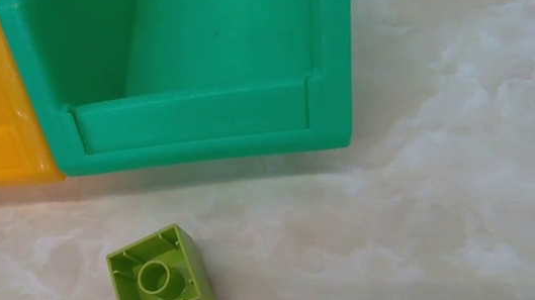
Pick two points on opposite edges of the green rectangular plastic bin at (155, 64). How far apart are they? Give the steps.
True span ~ 12.0 cm
Edges: (19, 68), (350, 68)
Span in the image = 350 - 19 = 331 px
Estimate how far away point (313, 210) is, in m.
0.169
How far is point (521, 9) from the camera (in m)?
0.179
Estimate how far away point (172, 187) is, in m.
0.190
